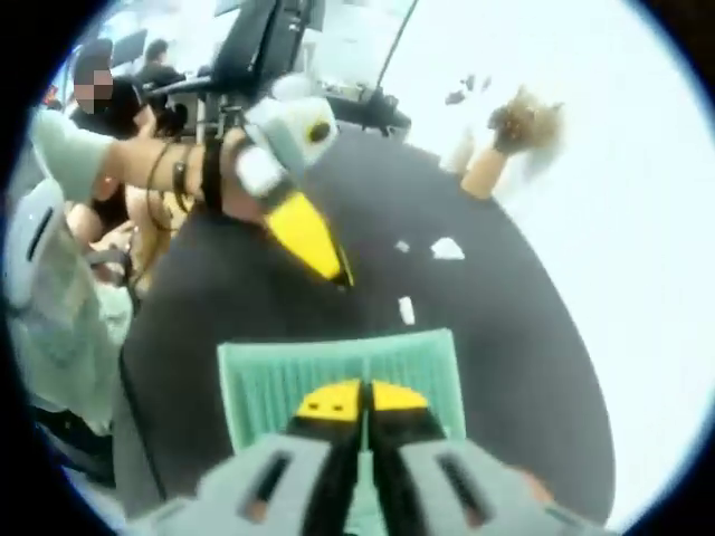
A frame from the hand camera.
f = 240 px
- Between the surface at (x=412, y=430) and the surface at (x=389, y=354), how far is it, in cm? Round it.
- 6cm
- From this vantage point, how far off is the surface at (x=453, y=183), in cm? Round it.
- 54cm
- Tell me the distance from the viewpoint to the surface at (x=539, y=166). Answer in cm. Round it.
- 44cm
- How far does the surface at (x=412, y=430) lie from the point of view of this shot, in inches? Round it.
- 3in
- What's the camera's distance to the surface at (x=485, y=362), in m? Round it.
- 0.21m
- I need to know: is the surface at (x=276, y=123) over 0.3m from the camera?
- no
